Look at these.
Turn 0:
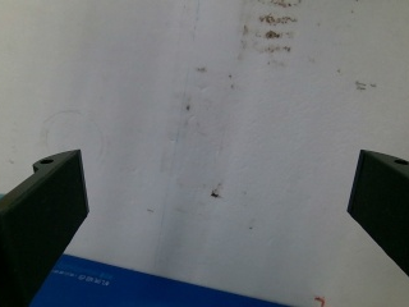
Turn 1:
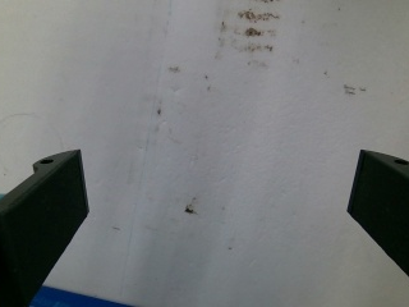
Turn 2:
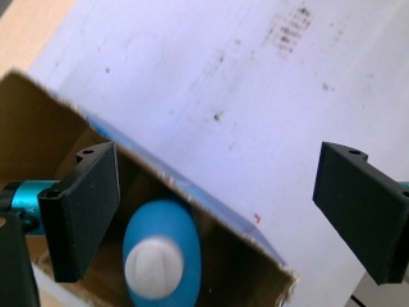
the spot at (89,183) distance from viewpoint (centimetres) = 8.0
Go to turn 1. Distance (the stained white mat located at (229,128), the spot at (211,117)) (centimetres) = 1.5
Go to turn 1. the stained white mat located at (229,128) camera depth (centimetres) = 20.3
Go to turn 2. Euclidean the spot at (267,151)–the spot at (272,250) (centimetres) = 12.2
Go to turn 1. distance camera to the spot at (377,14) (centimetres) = 19.8
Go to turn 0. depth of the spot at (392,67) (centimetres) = 22.1
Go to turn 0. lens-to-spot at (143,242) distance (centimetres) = 24.4
